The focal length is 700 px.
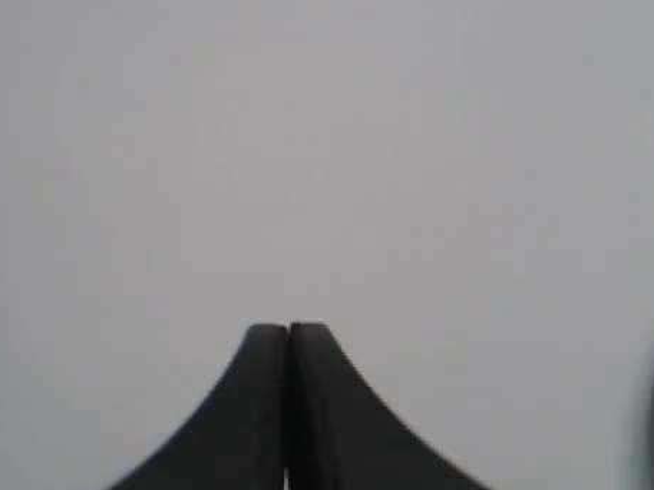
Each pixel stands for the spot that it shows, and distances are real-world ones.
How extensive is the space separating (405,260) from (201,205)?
0.327 ft

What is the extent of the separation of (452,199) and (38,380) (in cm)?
21.9

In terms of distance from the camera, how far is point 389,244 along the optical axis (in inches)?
13.02

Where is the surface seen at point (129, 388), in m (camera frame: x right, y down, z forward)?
(-0.096, 0.070, 0.343)

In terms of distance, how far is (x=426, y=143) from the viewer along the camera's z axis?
32.6 centimetres

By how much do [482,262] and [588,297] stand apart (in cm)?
4.8

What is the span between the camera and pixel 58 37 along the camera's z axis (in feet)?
1.09

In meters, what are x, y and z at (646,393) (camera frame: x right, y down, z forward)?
(0.141, 0.066, 0.330)

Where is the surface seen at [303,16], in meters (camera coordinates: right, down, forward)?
(-0.011, -0.106, 0.324)

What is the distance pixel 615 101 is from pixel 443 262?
0.339 ft

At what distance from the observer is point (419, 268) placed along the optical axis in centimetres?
33.1

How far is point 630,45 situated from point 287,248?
0.579 feet

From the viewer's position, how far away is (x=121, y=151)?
1.097 feet

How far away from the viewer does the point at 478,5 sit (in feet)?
1.05

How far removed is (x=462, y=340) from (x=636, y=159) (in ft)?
0.36

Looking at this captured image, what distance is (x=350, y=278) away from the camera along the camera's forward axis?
1.093 feet

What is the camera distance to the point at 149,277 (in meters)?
0.34

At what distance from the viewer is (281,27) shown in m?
0.33
